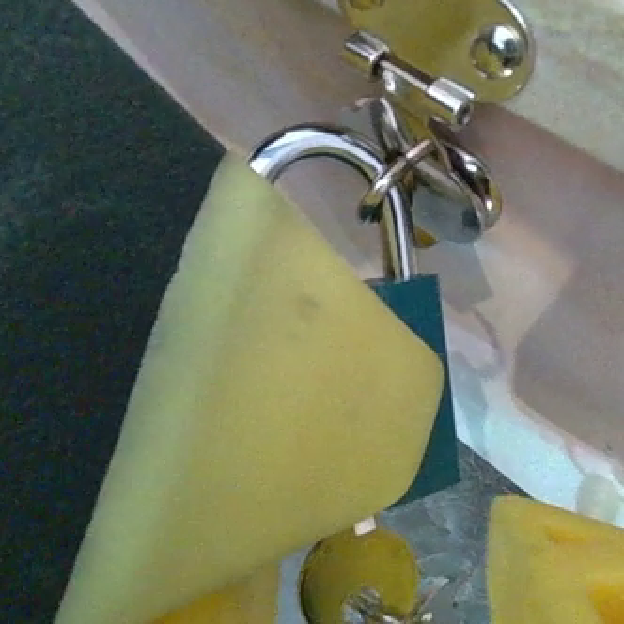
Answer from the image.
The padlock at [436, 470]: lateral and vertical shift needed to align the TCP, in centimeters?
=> right: 0.5; up: 1.6
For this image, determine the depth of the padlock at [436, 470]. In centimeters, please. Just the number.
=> 8.0
